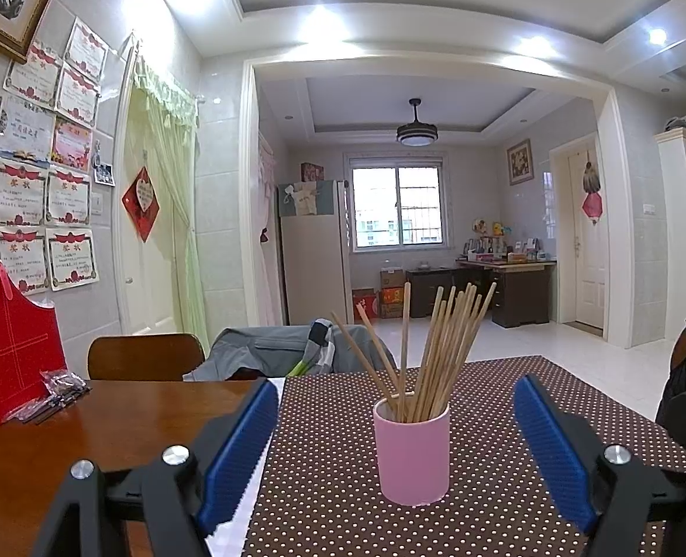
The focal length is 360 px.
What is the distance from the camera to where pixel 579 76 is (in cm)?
187.7

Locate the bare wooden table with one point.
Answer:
(99, 439)

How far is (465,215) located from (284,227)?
1.968 meters

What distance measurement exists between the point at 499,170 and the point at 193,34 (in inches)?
134.69

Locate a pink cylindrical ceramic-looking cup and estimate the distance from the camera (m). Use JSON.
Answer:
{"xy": [412, 452], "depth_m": 0.288}

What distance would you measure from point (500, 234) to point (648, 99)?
2179 millimetres

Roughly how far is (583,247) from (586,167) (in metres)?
0.700

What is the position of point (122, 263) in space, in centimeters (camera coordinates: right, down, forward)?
(-91.5, -6.6, 128.4)

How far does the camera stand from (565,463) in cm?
6.7

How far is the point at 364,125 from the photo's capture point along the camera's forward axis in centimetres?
336.4

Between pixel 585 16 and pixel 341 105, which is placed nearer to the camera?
pixel 585 16

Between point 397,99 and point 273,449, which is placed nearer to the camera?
point 273,449

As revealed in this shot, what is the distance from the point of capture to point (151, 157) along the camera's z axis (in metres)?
1.565

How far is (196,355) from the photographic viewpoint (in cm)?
87.5

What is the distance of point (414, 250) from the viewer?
12.361ft

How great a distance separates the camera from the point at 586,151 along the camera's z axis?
236.0cm

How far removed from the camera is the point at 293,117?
2891 mm

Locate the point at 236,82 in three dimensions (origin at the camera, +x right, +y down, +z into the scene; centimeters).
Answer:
(-69.3, -119.5, 192.2)

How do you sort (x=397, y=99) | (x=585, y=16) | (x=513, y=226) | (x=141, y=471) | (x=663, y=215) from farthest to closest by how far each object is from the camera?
(x=513, y=226) > (x=397, y=99) > (x=663, y=215) > (x=585, y=16) > (x=141, y=471)
